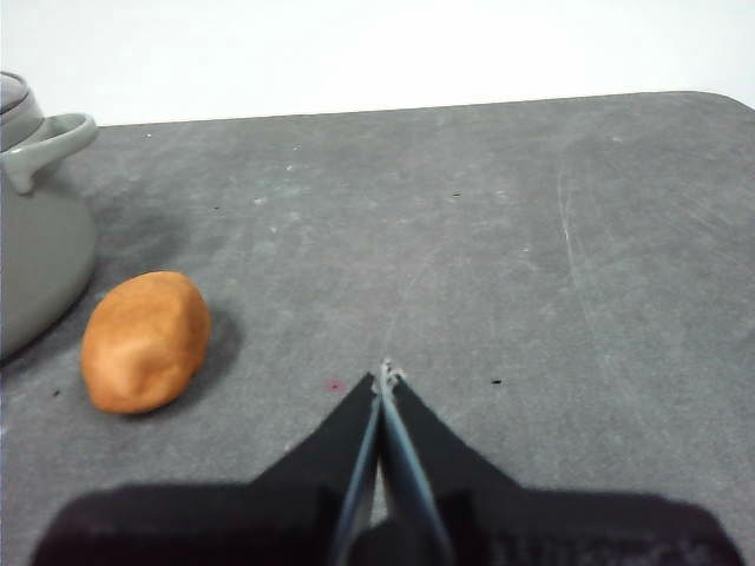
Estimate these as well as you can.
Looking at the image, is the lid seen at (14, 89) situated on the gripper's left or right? left
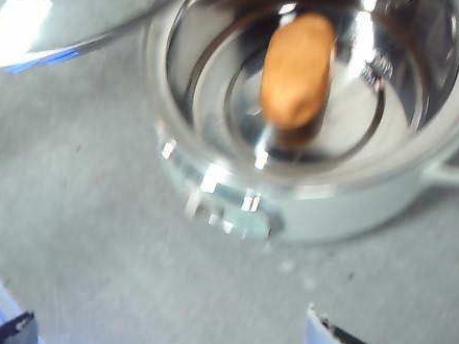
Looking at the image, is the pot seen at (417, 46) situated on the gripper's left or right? right
